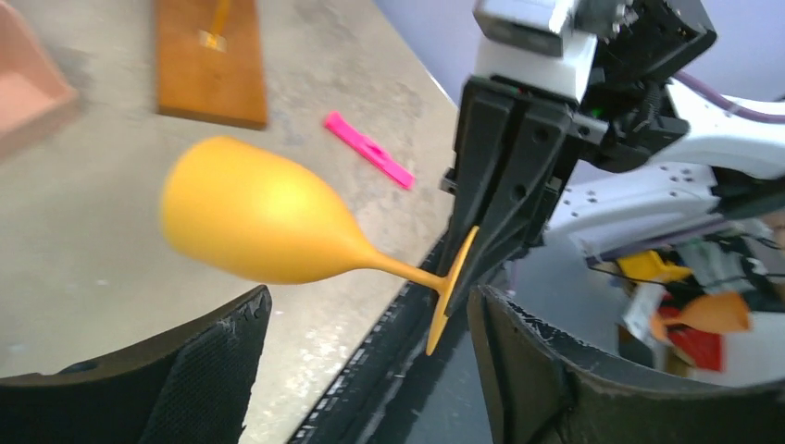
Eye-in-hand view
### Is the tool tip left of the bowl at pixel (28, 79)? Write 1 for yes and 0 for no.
0

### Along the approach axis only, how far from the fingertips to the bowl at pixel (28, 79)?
Approx. 10.6in

